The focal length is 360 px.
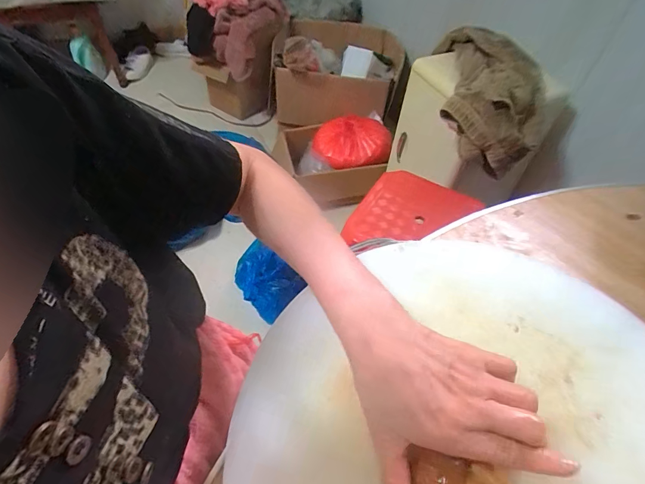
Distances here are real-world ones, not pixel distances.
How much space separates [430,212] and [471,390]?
0.620 meters

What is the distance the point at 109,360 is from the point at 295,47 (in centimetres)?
131.0

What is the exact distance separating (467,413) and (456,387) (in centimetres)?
1.7

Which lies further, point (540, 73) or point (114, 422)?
point (540, 73)

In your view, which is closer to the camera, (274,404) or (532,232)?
(274,404)

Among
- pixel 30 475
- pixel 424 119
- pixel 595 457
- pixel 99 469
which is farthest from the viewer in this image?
pixel 424 119

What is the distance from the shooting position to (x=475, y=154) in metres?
0.879

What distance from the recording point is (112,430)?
224 mm

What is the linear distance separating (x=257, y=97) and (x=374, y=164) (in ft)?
1.982

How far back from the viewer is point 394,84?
4.357 ft

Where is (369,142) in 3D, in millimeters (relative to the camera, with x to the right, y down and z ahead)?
(171, -366, 1334)

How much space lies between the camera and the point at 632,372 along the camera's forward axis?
0.327 m

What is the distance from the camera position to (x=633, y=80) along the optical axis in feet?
3.113

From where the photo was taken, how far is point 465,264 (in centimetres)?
40.3

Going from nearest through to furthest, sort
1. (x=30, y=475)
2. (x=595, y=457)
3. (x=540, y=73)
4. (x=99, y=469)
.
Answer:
1. (x=30, y=475)
2. (x=99, y=469)
3. (x=595, y=457)
4. (x=540, y=73)

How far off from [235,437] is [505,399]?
205 millimetres

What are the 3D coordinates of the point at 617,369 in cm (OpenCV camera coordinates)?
(26.6, 11.5, 32.8)

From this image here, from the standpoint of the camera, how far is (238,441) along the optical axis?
0.284 m

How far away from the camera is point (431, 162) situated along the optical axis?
1.469m

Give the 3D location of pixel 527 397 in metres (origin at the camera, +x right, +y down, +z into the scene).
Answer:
(0.147, 0.112, 0.261)

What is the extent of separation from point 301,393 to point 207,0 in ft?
5.046

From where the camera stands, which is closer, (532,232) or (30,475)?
(30,475)

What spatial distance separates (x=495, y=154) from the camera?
0.827m
